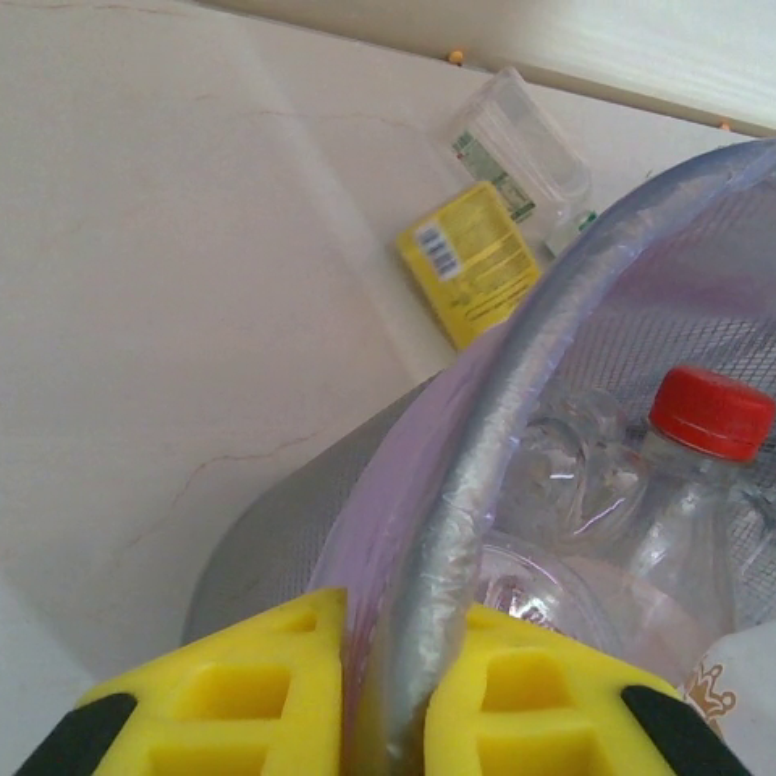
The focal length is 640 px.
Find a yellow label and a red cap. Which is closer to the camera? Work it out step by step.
Yellow label: pixel (472, 259), depth ≈ 37.4 cm
Red cap: pixel (707, 413), depth ≈ 18.6 cm
Comparison: 18.6 < 37.4
Closer: red cap
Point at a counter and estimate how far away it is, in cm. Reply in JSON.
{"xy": [92, 243], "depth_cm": 33.9}
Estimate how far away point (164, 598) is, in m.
0.312
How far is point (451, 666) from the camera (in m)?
0.069
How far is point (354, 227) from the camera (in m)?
0.414
